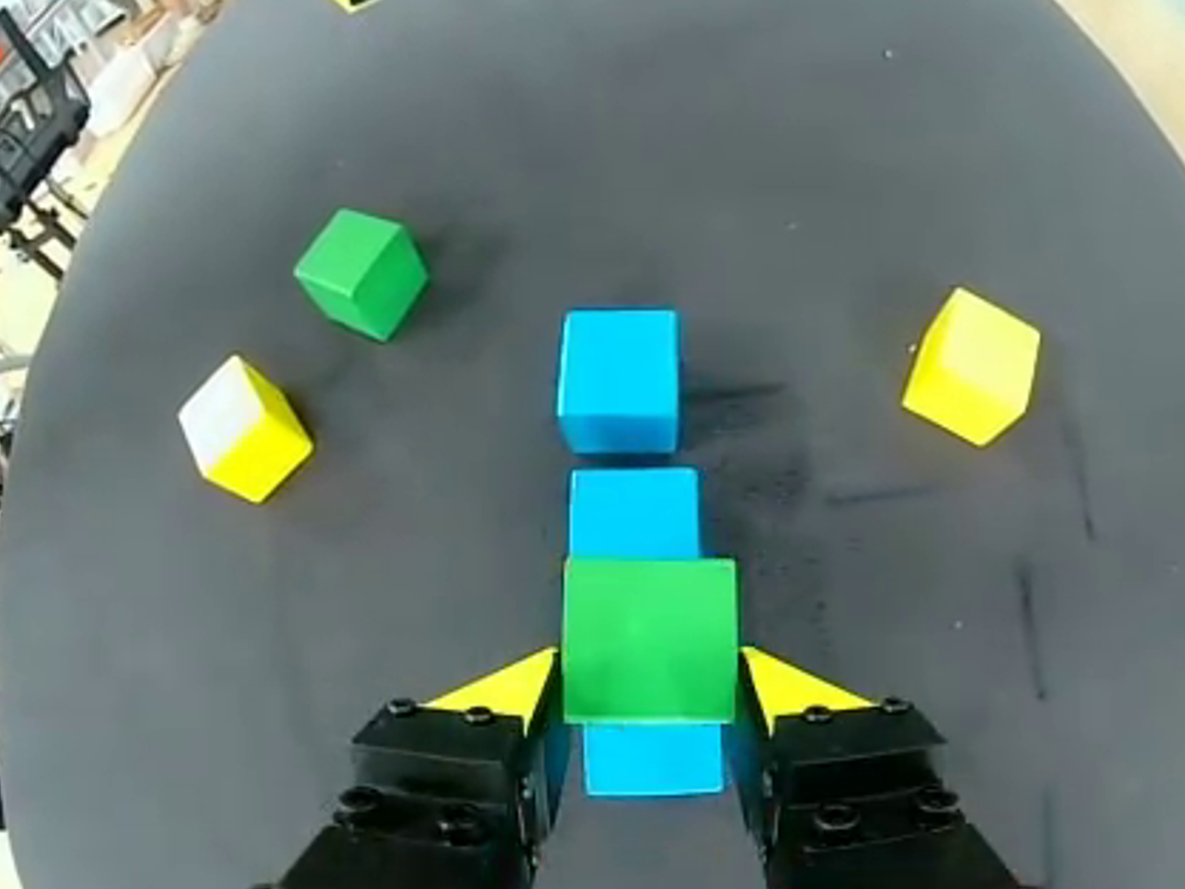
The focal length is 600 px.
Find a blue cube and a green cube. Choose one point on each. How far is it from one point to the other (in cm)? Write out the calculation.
Blue cube: at (616, 360), depth ≈ 15.2 cm
Green cube: at (648, 622), depth ≈ 10.4 cm
Difference across the image ≈ 5.3 cm
Depth difference = 15.2 − 10.4 = 4.8 cm
Total distance = √(difference across the image² + depth difference²) = √(5.3² + 4.8²) = 7.2 cm
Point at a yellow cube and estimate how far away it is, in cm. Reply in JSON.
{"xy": [978, 351], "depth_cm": 15.2}
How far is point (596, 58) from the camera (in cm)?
24.2
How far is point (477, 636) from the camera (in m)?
0.156
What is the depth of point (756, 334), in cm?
18.7
